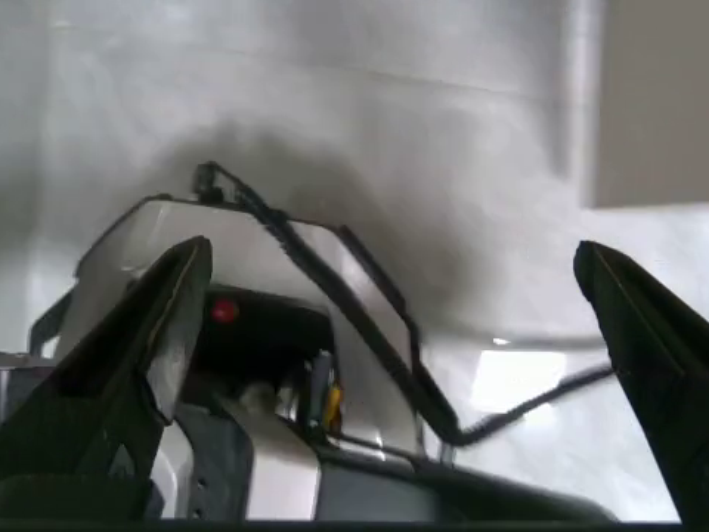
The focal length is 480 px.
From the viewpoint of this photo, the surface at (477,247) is 74.5 cm away.
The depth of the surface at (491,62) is 71.5 cm.
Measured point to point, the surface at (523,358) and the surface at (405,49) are 51.1 cm apart.
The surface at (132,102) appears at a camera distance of 80.0 cm.
